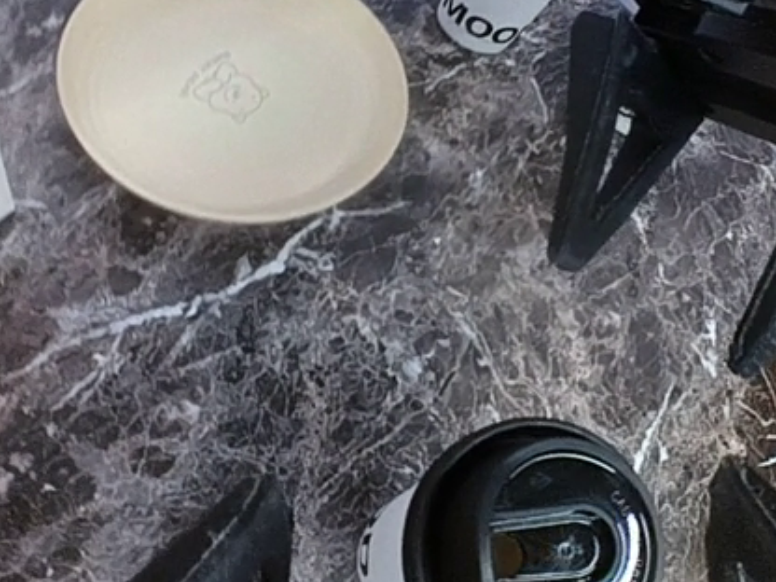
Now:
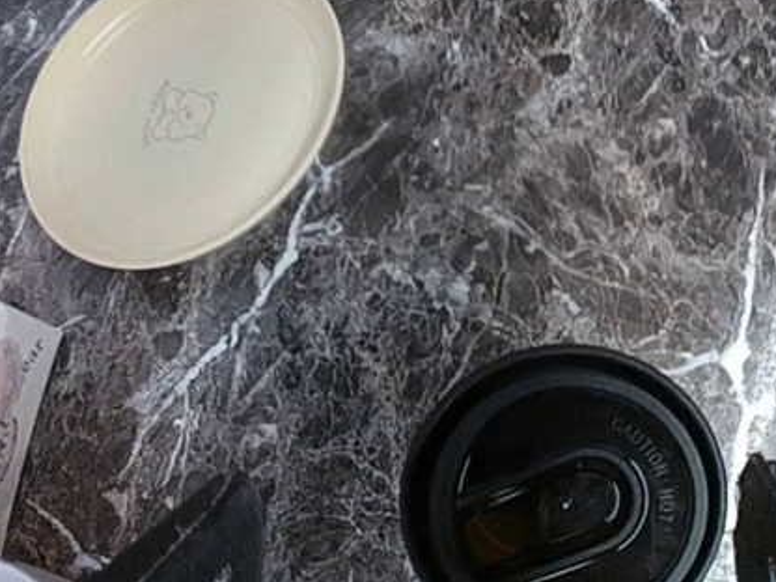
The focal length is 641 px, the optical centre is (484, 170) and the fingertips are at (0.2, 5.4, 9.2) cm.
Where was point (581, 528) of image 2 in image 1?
[568, 571]
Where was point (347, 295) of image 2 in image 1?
[315, 326]
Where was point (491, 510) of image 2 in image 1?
[511, 533]
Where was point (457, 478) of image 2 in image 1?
[497, 498]
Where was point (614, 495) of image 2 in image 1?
[594, 552]
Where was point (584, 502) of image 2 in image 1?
[576, 550]
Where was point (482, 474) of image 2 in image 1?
[513, 502]
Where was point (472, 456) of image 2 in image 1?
[509, 485]
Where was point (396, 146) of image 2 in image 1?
[403, 225]
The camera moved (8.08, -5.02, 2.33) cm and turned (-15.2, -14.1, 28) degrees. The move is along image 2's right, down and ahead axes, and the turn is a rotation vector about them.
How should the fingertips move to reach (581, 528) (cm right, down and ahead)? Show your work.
In image 1: (568, 571)
Lens distortion: too large to triangulate
Depth ≈ 14.1 cm
Right of the camera ≈ 2.4 cm
Down from the camera ≈ 8.9 cm
From the fingertips = (right, down, depth) − fingertips = (2.4, 8.9, 14.1) − (0.2, 5.4, 9.2) = (2.2, 3.5, 4.9) cm
Between the fingers? no
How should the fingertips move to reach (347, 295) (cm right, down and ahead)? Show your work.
In image 1: (315, 326)
Lens distortion: small
Corrected for the turn = (315, 326) rotated by (15.2, 14.1, -28) degrees = (522, 177)
Parallax in x = 522 − 347 = 175 px
Pixels from centre = 522 − 484 = 38 px
Depth = (focal length × move right − pixels from centre × move ahead) / parallax = (641 × 8.08 − 38 × 2.33) / 175 = (5179.28 − 88.54) / 175 = 5090.74 / 175 = 29.1 cm
Right of the camera ≈ -6.4 cm
Down from the camera ≈ 5.8 cm
From the fingertips = (right, down, depth) − fingertips = (-6.4, 5.8, 29.1) − (0.2, 5.4, 9.2) = (-6.6, 0.4, 19.9) cm
Between the fingers? no
